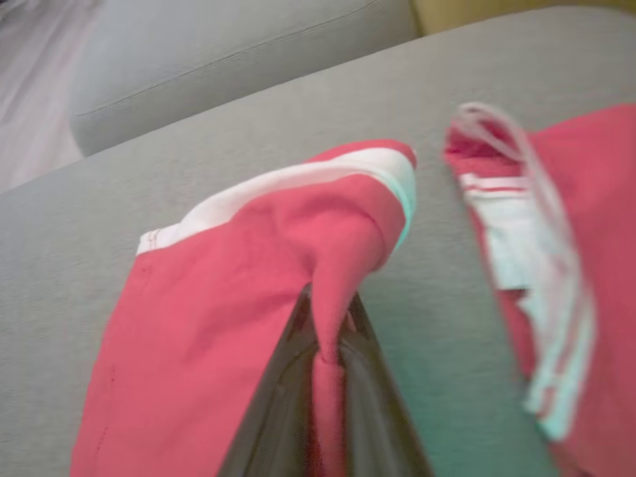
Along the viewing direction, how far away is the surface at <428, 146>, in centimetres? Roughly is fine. About 22 cm
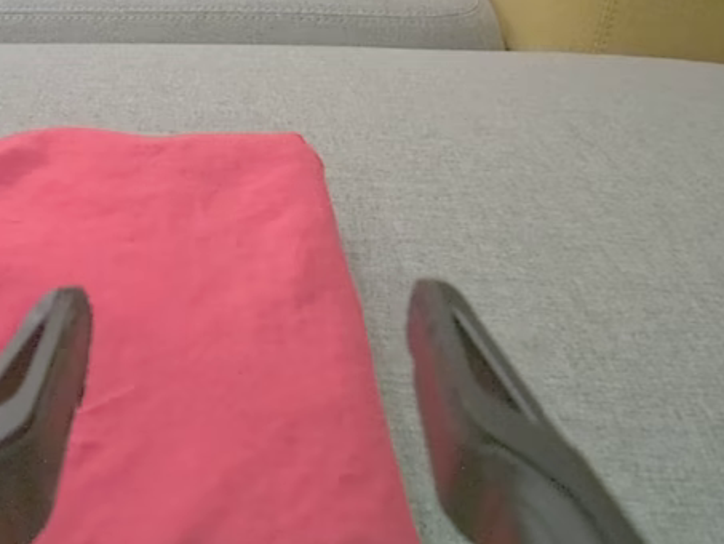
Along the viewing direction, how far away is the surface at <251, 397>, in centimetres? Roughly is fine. About 18 cm
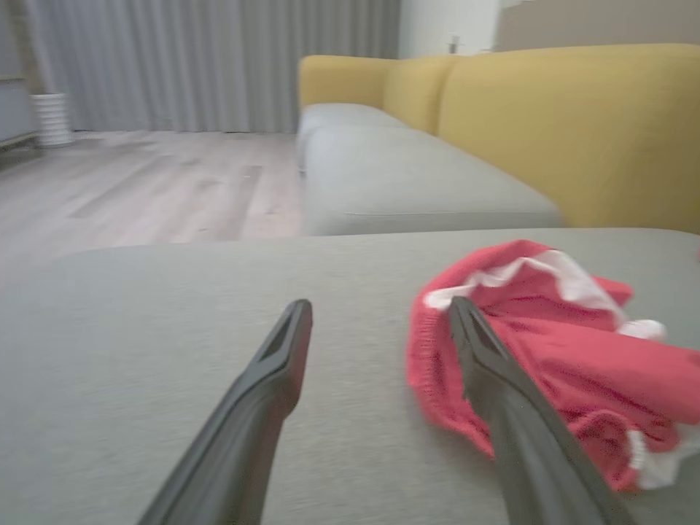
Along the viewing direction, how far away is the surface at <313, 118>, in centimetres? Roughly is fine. About 201 cm
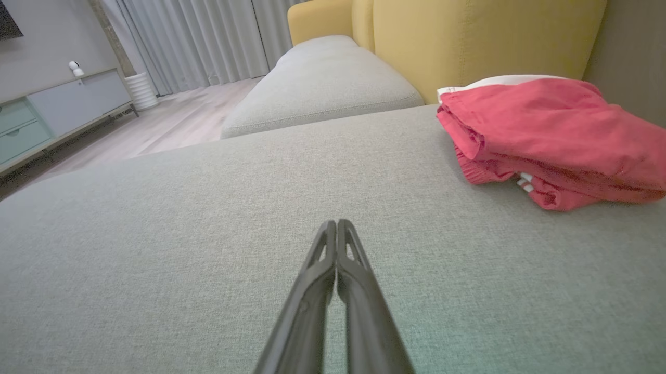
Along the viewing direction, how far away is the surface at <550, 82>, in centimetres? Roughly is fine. About 25 cm
